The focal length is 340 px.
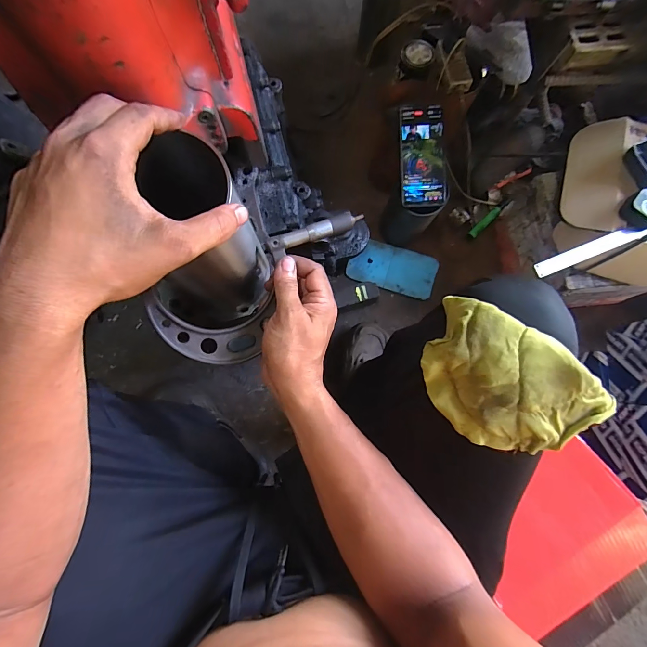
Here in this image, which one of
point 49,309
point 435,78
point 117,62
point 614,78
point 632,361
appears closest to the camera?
point 49,309

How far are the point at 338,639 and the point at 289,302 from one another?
10.85 inches

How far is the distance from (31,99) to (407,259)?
2.090ft

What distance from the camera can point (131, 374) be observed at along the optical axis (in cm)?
72.1

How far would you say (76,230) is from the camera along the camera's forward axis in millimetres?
178

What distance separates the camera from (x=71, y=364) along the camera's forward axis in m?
0.20

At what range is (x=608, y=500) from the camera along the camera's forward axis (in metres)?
0.45

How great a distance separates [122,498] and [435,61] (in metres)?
0.85

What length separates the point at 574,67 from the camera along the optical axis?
465mm

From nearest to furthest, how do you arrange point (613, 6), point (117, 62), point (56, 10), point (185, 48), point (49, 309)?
point (49, 309)
point (56, 10)
point (117, 62)
point (185, 48)
point (613, 6)

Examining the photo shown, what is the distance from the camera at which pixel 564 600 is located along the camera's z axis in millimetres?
436

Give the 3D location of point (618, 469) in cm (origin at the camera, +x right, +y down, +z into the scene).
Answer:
(43.8, 21.7, 51.1)

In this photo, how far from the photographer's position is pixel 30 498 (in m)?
0.21

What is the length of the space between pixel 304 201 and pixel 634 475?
60.9cm

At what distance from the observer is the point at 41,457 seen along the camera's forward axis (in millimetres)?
206

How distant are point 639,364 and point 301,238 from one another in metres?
0.57

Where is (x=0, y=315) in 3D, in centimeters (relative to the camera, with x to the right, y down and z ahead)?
(-16.1, -0.4, 17.1)

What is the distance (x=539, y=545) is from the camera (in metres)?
0.46

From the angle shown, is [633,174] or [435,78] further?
[435,78]

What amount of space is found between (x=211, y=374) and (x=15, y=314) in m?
0.54

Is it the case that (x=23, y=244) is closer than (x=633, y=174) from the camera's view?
Yes

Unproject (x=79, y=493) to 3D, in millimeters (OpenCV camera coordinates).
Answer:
(-173, 121, 244)

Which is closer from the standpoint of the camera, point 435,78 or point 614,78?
point 614,78
